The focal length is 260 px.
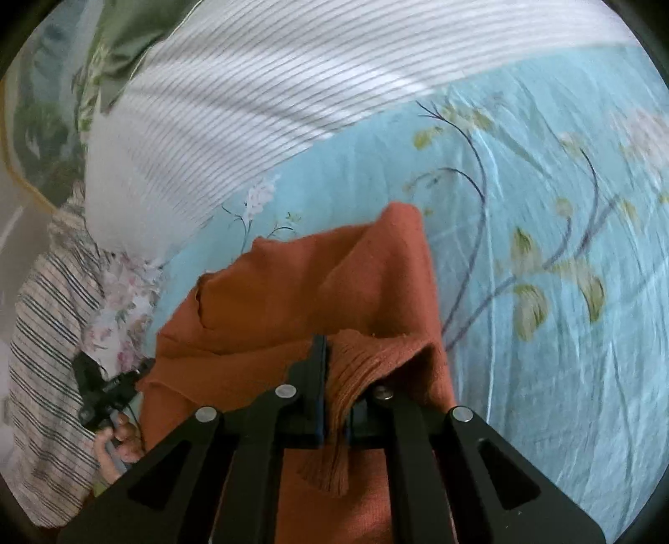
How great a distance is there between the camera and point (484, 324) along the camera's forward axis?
87mm

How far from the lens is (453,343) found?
0.309 ft

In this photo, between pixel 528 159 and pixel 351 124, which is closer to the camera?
pixel 528 159

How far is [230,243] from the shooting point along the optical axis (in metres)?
0.305

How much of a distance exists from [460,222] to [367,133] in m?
0.140

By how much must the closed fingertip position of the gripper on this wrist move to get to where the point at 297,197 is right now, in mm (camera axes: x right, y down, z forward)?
(-36, -112, 112)

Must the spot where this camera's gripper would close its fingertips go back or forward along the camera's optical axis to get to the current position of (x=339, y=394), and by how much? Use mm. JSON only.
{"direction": "back", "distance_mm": 52}

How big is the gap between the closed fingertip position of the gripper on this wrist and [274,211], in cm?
17.7

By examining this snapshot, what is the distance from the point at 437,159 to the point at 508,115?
2.36 inches

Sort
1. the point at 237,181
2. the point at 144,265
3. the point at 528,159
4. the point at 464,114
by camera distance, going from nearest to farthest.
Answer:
1. the point at 528,159
2. the point at 464,114
3. the point at 237,181
4. the point at 144,265

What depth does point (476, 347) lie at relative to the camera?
0.284ft

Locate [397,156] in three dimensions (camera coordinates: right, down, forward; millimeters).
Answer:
(46, -85, 166)

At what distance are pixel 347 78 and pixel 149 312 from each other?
66.7 centimetres

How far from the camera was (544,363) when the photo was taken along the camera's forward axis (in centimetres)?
6.4

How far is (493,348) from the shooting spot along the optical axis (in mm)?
81

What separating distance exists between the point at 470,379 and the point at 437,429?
0.030 m

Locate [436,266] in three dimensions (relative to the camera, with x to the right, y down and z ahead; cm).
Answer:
(4.9, -0.4, 11.4)

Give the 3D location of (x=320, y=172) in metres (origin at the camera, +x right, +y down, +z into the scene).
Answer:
(-0.012, -0.097, 0.229)

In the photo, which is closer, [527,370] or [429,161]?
[527,370]

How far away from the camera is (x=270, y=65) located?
18.4 centimetres

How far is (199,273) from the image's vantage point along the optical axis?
34.7 centimetres

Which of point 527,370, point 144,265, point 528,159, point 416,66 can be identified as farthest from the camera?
point 144,265

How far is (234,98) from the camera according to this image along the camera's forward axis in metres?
0.217

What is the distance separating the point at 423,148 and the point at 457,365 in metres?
0.136

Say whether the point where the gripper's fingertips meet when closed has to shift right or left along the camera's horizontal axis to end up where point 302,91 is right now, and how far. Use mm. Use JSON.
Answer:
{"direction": "left", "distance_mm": 32}

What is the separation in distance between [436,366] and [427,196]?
9.4cm
